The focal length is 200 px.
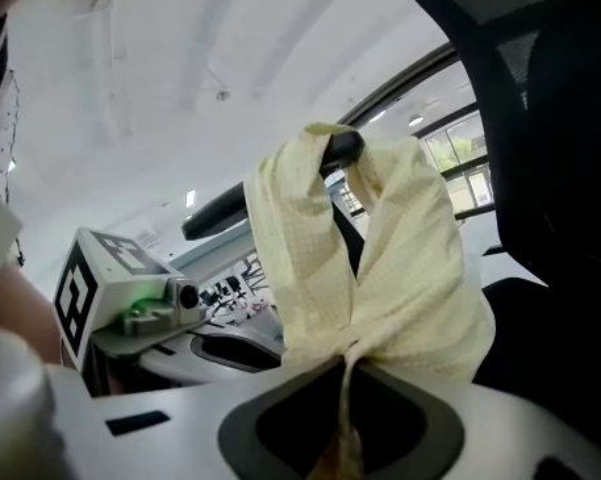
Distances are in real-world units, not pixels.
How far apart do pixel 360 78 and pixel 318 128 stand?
17.676ft

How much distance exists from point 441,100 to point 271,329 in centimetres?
681.5

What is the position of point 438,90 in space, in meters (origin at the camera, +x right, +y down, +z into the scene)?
(3.573, -4.439, 3.989)

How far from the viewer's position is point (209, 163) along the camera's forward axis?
3.42 meters

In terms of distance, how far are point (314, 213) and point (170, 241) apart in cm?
668.9

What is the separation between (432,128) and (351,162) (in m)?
0.61

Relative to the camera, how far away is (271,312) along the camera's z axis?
1.55 metres

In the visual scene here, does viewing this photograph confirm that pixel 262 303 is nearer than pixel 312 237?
No

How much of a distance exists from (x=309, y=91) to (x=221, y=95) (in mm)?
2540

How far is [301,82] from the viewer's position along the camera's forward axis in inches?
148.70

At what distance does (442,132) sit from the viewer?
17.140 feet

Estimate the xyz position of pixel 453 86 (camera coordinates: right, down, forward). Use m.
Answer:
(3.811, -4.427, 3.622)

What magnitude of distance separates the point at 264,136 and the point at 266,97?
87.3 centimetres

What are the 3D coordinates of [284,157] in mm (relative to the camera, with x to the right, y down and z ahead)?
(-16, -77, 181)

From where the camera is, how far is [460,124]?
15.227 feet

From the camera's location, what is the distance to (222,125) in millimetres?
3614

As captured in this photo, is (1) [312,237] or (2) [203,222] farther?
(2) [203,222]

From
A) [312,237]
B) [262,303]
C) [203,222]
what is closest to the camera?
[312,237]

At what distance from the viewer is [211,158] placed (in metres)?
3.44

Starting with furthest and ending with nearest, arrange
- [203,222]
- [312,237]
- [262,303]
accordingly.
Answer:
[262,303], [203,222], [312,237]

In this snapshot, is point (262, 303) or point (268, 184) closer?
point (268, 184)

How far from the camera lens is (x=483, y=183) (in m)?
4.97

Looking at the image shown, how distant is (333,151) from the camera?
204mm
